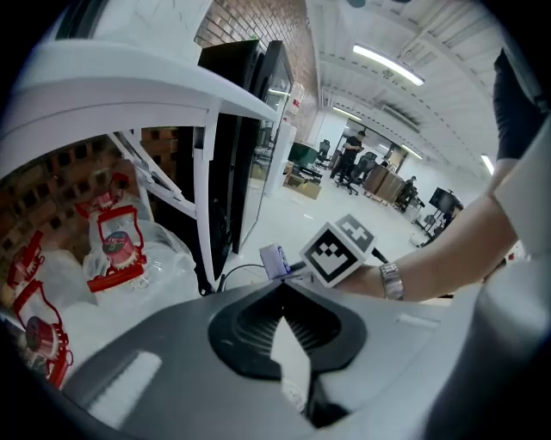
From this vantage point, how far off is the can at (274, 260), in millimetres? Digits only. 259
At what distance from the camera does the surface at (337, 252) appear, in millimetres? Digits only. 143
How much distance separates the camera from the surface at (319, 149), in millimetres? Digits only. 4602
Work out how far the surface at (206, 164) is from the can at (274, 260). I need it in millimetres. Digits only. 240
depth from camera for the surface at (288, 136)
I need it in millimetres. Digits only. 1182
